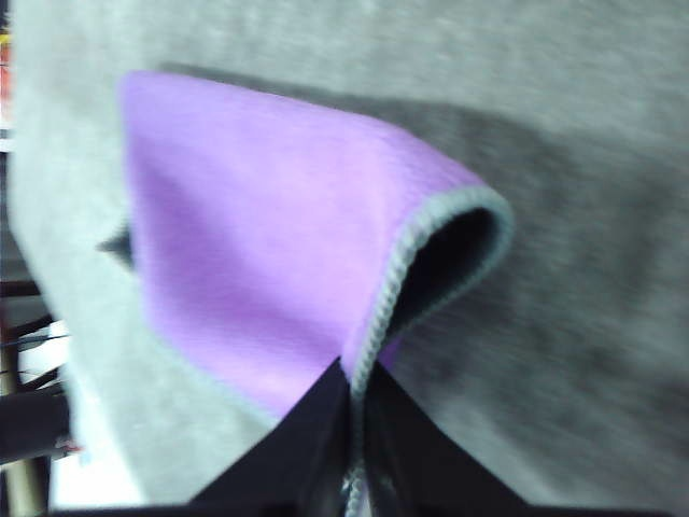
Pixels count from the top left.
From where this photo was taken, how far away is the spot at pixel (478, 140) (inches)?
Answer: 4.8 inches
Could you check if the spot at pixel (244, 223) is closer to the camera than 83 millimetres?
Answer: no
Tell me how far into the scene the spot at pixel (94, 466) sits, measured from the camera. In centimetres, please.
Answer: 40.6 centimetres
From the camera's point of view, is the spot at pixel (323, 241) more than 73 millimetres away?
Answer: yes
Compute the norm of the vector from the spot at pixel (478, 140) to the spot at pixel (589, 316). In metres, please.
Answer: 0.049 metres
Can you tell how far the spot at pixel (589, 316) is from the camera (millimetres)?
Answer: 103 millimetres
